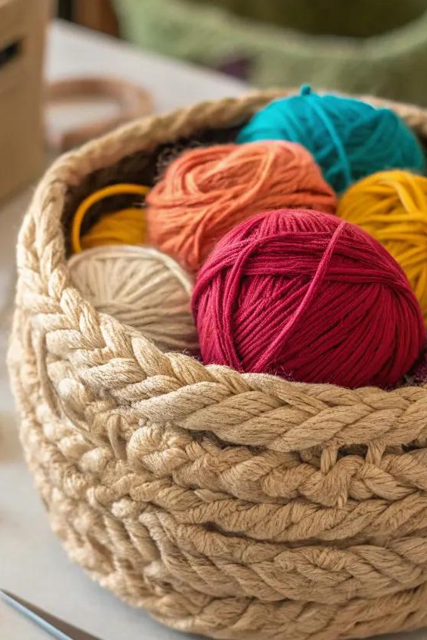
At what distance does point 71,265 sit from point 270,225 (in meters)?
0.10

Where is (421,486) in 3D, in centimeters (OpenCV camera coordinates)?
(8, 7, 50)

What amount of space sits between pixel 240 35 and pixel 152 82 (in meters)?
0.38

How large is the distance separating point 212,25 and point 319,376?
96cm

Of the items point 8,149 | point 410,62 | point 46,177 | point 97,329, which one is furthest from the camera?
point 410,62

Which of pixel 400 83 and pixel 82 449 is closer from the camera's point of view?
pixel 82 449

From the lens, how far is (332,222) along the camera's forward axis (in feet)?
1.76

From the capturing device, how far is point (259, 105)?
2.26 feet

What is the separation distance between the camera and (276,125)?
645mm

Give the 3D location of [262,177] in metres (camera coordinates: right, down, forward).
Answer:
(0.02, -0.07, 0.59)

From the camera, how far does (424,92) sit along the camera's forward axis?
56.5 inches

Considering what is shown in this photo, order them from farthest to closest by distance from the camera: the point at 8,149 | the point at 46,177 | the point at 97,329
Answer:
the point at 8,149 → the point at 46,177 → the point at 97,329

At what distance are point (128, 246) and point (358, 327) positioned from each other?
13 cm

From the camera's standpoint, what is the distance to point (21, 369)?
22.3 inches

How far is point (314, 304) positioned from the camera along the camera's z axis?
0.51 metres

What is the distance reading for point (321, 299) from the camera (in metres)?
0.51

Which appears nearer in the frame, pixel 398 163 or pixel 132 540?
pixel 132 540

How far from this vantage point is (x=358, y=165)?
2.11 feet

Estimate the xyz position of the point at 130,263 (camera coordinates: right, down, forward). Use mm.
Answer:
(-38, -26, 574)

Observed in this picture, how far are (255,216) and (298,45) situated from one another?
0.88 metres

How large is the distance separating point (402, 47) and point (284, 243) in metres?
0.93

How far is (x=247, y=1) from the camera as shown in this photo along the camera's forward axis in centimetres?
176

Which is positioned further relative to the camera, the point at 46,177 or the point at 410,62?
the point at 410,62
